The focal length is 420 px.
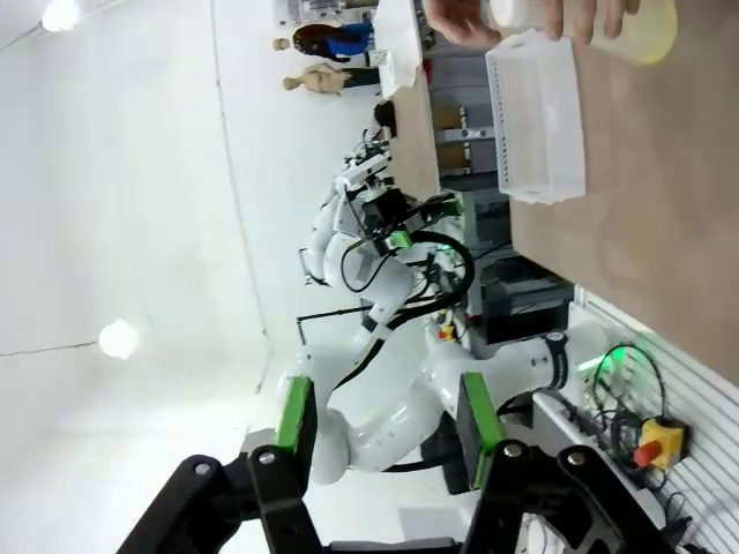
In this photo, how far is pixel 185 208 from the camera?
4158mm

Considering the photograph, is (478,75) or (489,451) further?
(478,75)

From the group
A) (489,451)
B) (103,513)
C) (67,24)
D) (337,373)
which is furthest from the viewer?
(67,24)

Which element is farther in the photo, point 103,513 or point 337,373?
point 103,513

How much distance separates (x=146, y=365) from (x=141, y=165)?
8.224ft

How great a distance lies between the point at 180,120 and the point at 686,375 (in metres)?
4.51

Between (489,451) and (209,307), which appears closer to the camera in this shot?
(489,451)

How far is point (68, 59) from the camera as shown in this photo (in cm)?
326.9

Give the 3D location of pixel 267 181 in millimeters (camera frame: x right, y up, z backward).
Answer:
(-1077, 1074, -4204)

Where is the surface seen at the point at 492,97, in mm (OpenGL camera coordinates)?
(240, 367, -741)

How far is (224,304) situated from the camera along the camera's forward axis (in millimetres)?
4645

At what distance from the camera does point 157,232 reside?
4197 millimetres

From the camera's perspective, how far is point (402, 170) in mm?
2419

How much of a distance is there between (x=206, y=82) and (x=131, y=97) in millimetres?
864

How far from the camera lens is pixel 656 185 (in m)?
0.44

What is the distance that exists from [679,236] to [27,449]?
17.667ft

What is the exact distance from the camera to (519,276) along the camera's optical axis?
2.25 metres

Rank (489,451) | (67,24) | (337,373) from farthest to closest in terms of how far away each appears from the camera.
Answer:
(67,24), (337,373), (489,451)

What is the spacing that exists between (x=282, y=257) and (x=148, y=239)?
1.56 metres

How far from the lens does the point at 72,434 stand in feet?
11.77

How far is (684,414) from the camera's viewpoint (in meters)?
0.57

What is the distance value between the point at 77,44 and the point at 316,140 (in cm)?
305.3

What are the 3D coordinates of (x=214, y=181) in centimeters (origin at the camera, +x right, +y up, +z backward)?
(-164.4, 108.1, -411.2)
